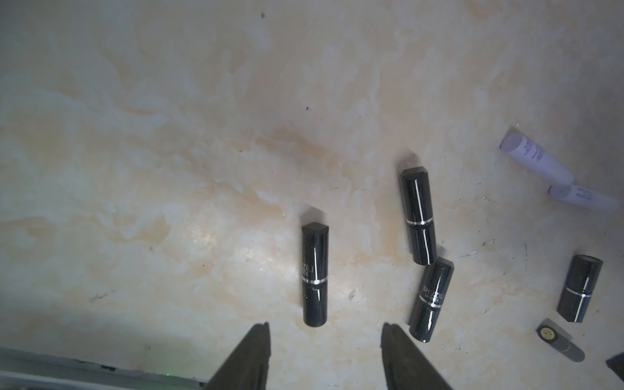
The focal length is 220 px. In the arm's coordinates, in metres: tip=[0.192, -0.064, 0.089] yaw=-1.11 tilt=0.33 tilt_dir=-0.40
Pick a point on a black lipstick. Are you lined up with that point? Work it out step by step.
Black lipstick: at (315, 230)
Going straight down, the gripper lands at: (294, 250)
Error right in the picture ≈ 0.013 m
Error up in the picture ≈ 0.018 m
Picture right, in the arm's axes = (cos(yaw), sin(yaw)) = (cos(-1.11), sin(-1.11)) = (0.445, -0.896)
Picture up, in the arm's axes = (-sin(yaw), cos(yaw)) = (0.896, 0.445)
Move = error right × picture right + error up × picture up = 0.013 × (0.445, -0.896) + 0.018 × (0.896, 0.445) = (0.022, -0.004) m
Goal = tip + move = (0.192, -0.064) + (0.022, -0.004) = (0.214, -0.068) m
Length of the move = √(0.022² + (-0.004)²) = 0.022 m
Lined up (within 0.02 m)? 0.022 ≥ 0.02, so no
